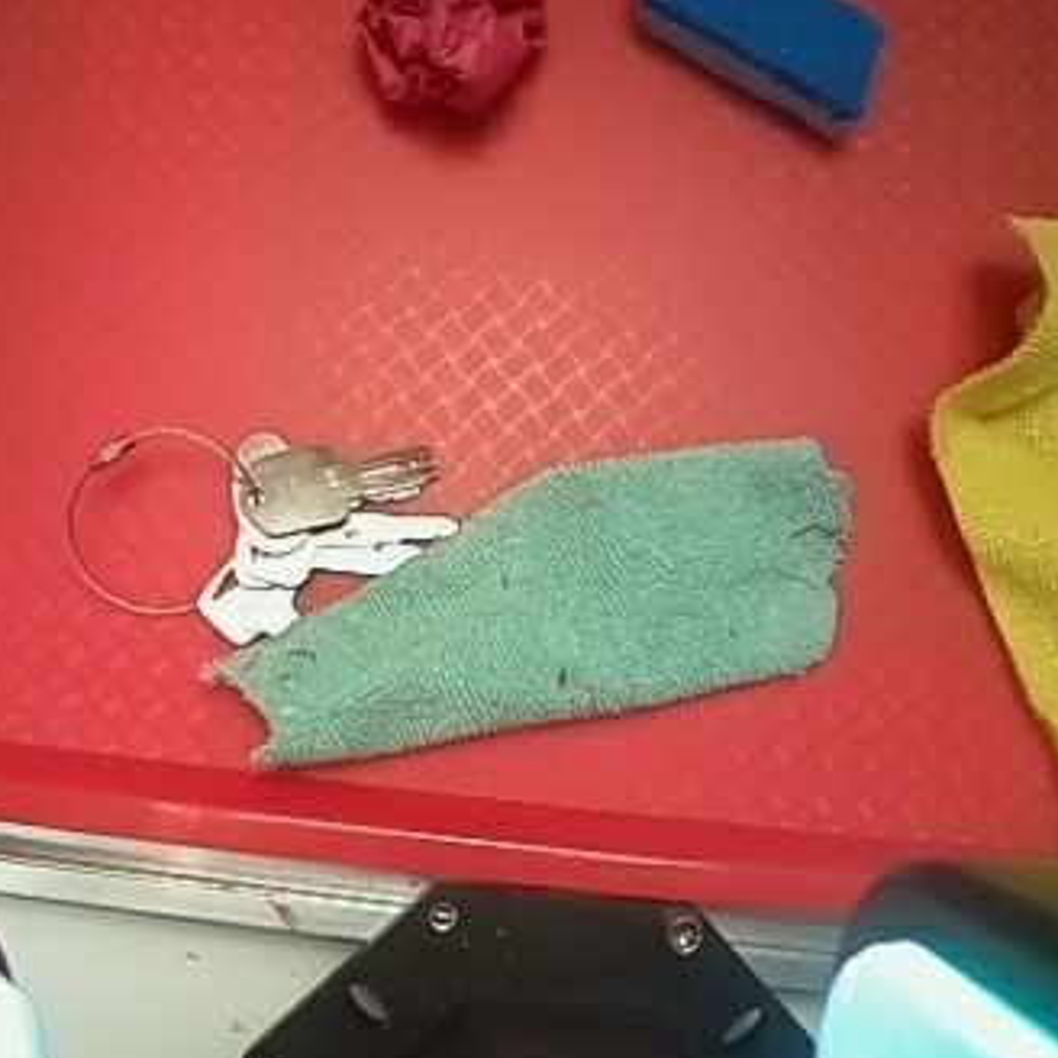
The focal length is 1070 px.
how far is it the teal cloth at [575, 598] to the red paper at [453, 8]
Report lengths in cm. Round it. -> 17 centimeters
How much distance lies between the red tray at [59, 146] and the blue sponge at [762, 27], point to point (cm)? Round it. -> 21 centimeters
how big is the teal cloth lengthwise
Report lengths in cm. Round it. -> 17 centimeters
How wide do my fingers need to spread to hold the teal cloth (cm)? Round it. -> 7 centimeters
